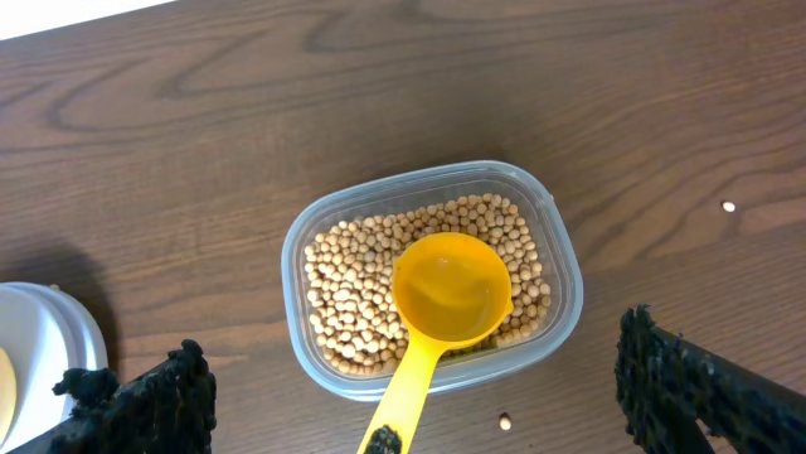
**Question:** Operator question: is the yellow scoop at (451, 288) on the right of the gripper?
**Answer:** yes

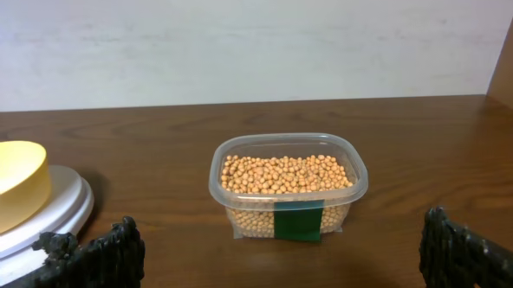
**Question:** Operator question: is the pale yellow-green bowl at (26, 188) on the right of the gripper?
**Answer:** no

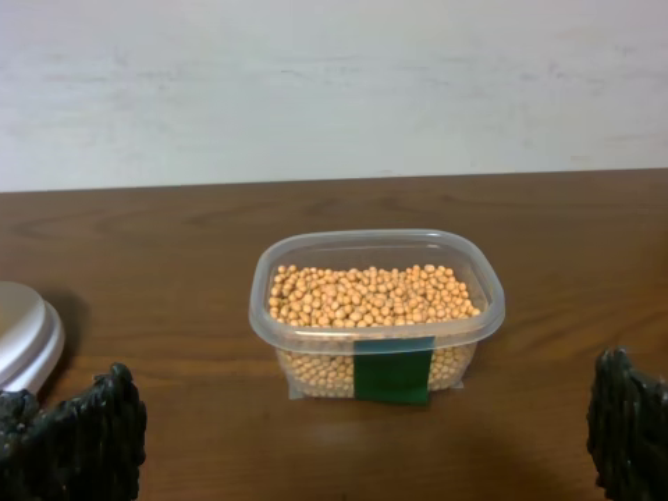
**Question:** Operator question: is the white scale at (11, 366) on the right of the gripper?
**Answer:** no

